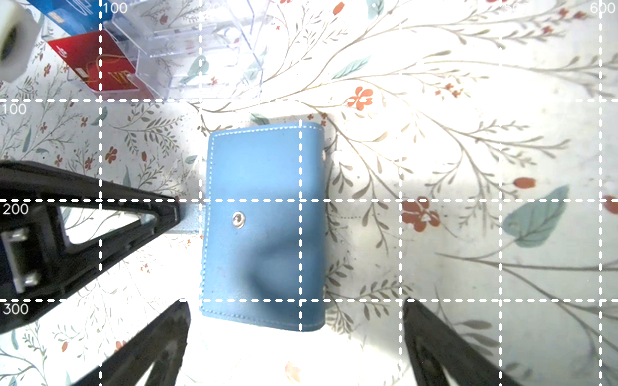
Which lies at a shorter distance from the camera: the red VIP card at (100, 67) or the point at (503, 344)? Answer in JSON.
{"result": "point at (503, 344)"}
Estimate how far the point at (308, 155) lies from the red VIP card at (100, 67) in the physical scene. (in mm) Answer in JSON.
{"result_mm": 217}
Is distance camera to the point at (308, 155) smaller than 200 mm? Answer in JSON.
{"result": true}
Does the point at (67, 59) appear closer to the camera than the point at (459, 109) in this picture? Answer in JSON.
{"result": false}
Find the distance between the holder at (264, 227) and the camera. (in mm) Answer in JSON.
{"result_mm": 119}
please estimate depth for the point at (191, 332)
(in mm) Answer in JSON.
{"result_mm": 160}
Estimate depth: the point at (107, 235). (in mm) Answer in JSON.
{"result_mm": 139}
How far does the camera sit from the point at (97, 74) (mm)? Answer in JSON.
{"result_mm": 204}
